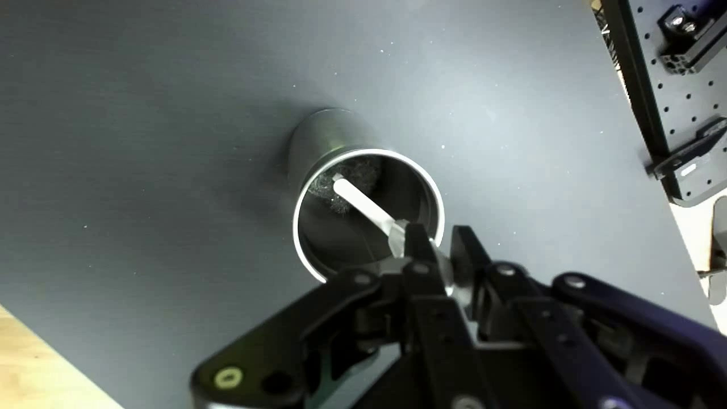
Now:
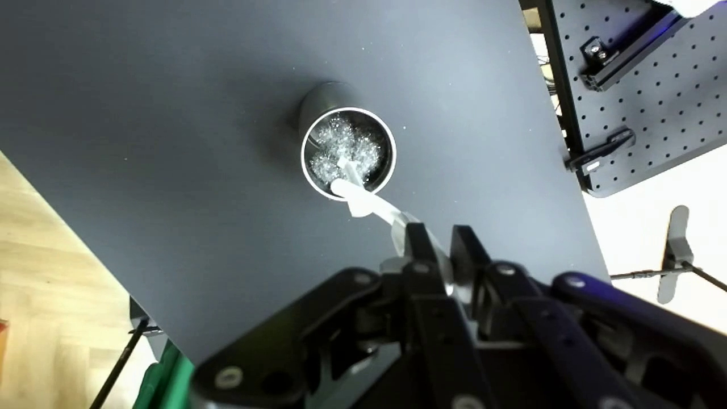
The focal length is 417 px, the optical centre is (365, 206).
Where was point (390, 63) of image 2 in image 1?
[417, 66]
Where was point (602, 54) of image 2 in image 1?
[689, 27]
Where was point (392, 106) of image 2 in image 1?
[423, 121]
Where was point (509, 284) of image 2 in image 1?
on the gripper
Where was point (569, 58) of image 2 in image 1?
[644, 36]
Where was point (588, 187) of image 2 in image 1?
[675, 196]
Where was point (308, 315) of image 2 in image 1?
on the gripper
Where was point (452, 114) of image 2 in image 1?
[501, 123]
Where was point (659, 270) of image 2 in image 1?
[708, 270]
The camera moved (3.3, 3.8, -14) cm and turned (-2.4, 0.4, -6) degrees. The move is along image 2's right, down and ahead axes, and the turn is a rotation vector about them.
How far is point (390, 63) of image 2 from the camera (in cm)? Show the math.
In image 1: (417, 66)
Lens distortion: small
With the camera's turn undone = (417, 66) rotated by (2.4, -0.4, 6) degrees = (430, 53)
Parallax in x = 430 - 390 = 40 px
Pixels from centre = 430 - 365 = 65 px
Depth = (focal length * move right - pixels from centre * move ahead) / parallax = (417 * 3.3 - 65 * (-14)) / 40 = (1376.1 - (-910)) / 40 = 2286.1 / 40 = 57.2 cm
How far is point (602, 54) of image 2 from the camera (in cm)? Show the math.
In image 1: (689, 27)
Lens distortion: small
With the camera's turn undone = (689, 27) rotated by (2.4, -0.4, 6) degrees = (708, 42)
Parallax in x = 708 - 602 = 106 px
Pixels from centre = 708 - 365 = 343 px
Depth = (focal length * move right - pixels from centre * move ahead) / parallax = (417 * 3.3 - 343 * (-14)) / 106 = (1376.1 - (-4802)) / 106 = 6178.1 / 106 = 58.3 cm
